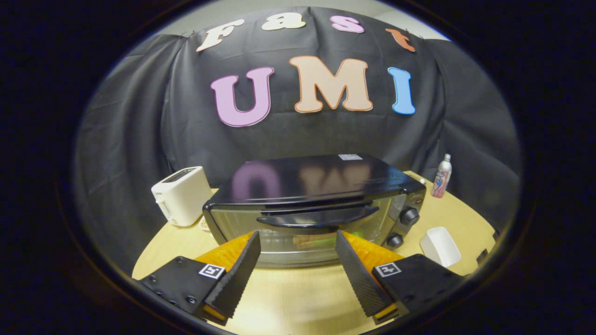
the closed toaster oven seen at (x=312, y=209) depth value: 0.167 m.
the closed toaster oven seen at (x=312, y=209) to the surface at (x=363, y=214) straight line: 0.060 m.
the surface at (x=317, y=247) range from camera: 0.203 m.
lens-to-surface at (x=210, y=262) distance: 0.072 m.
the surface at (x=207, y=92) compared to the surface at (x=363, y=214), nearer: The surface at (x=363, y=214).
measured depth of the surface at (x=393, y=157): 0.693 m.
Euclidean the surface at (x=210, y=262)–the surface at (x=393, y=157): 0.843 m.
depth of the surface at (x=241, y=96): 0.524 m.
